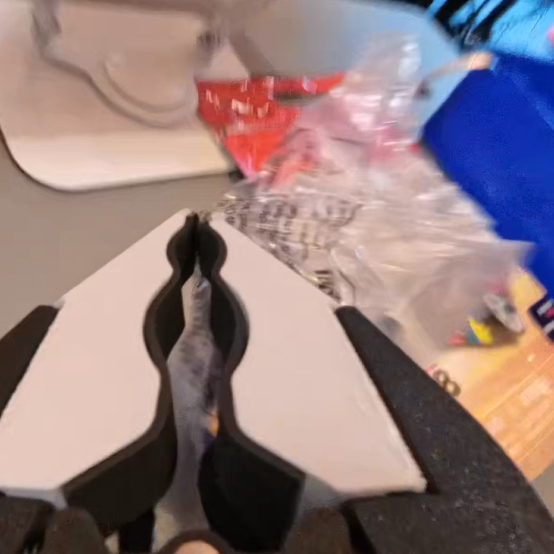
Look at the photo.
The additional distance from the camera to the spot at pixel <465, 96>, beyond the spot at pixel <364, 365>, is 41.1 cm.
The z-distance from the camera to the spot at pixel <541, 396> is 36.5 cm.
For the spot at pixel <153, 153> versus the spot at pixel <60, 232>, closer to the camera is the spot at pixel <60, 232>.
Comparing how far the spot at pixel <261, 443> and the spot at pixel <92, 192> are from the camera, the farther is the spot at pixel <92, 192>.
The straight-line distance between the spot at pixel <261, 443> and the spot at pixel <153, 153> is 27.8 cm.
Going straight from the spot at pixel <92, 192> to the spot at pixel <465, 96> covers 38.5 cm.
